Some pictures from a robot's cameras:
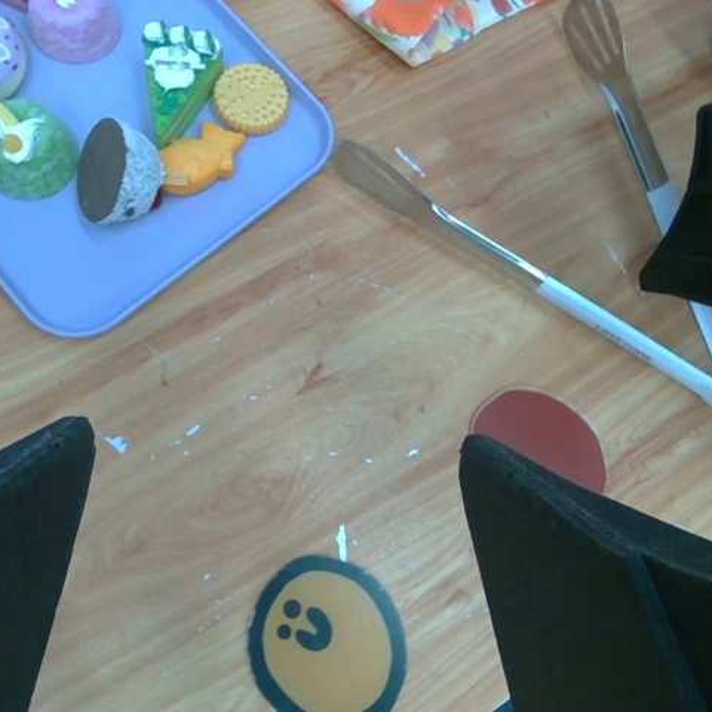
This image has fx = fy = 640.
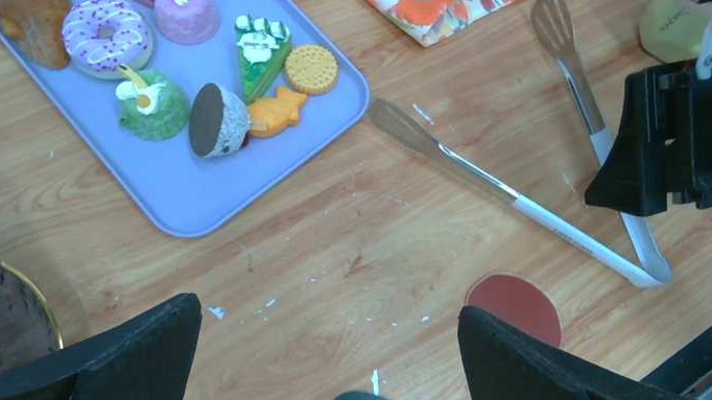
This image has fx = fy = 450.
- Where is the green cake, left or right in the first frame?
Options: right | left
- left
